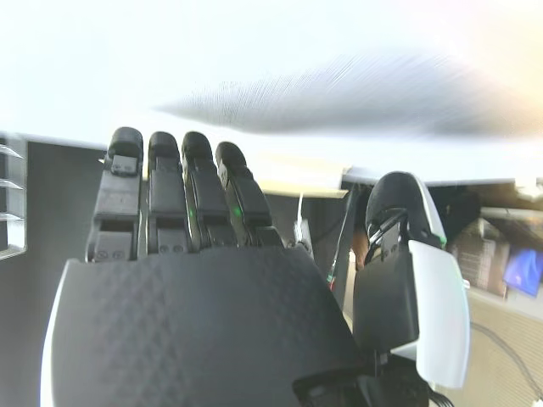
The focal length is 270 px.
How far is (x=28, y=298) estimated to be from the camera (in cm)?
41.4

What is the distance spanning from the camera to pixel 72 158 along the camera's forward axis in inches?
17.52

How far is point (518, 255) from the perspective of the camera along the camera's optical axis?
1548 millimetres

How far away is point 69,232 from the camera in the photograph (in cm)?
45.1

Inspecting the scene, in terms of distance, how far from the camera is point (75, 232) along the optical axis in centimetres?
45.6

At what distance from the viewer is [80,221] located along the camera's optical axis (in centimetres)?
46.0

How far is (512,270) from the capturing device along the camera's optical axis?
1590mm

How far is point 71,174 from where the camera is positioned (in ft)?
1.47

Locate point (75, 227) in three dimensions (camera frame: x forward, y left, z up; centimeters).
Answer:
(45.6, 34.2, -1.5)

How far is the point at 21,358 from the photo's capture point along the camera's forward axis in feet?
1.35
